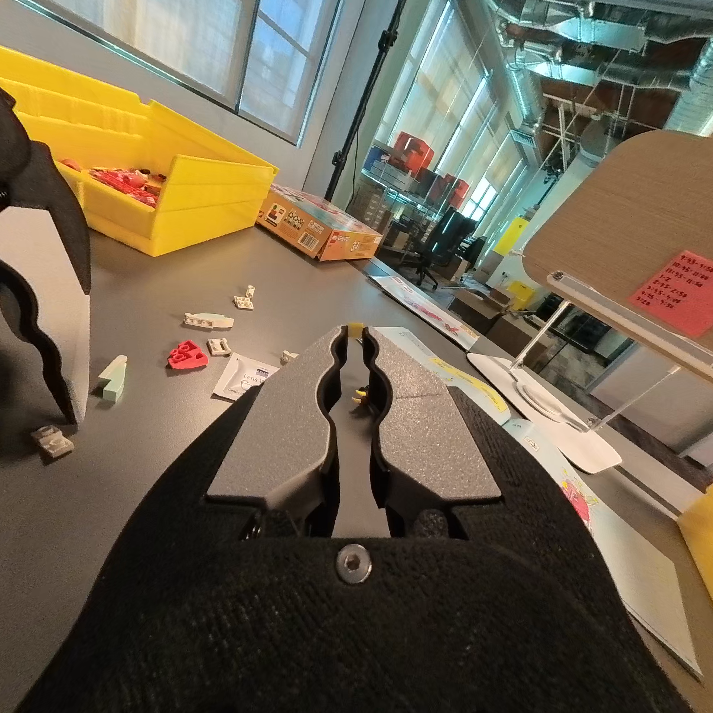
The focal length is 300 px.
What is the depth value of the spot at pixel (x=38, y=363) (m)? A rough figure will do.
about 0.17m
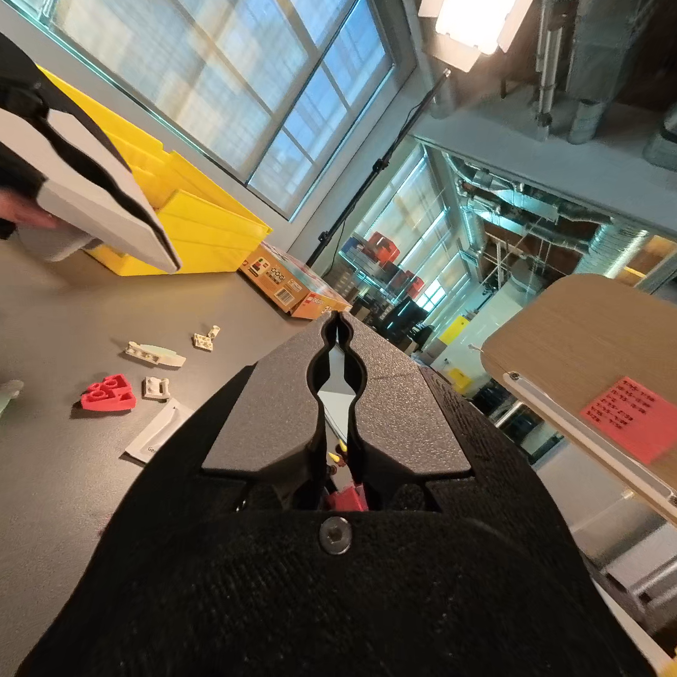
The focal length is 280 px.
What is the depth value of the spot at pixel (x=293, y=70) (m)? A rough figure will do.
about 2.63m
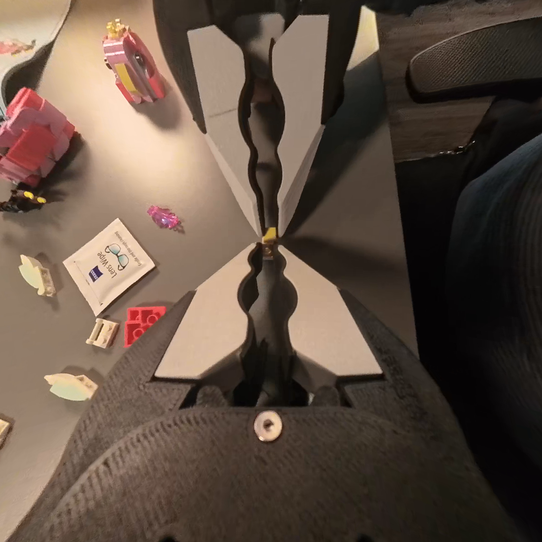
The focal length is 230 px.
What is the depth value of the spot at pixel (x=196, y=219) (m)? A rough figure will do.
about 0.17m
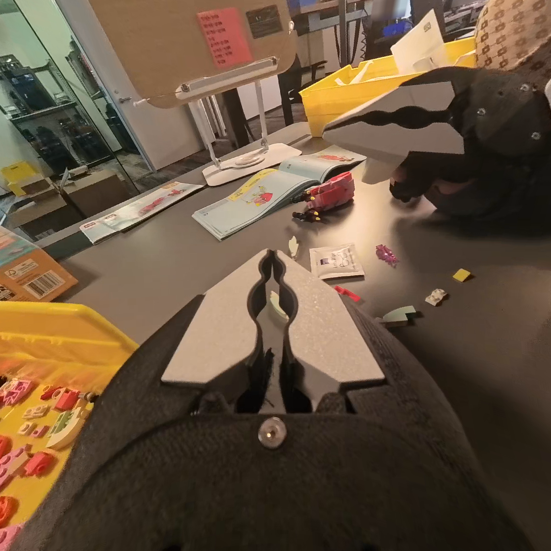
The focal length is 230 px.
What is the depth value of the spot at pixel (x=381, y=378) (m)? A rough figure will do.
about 0.07m
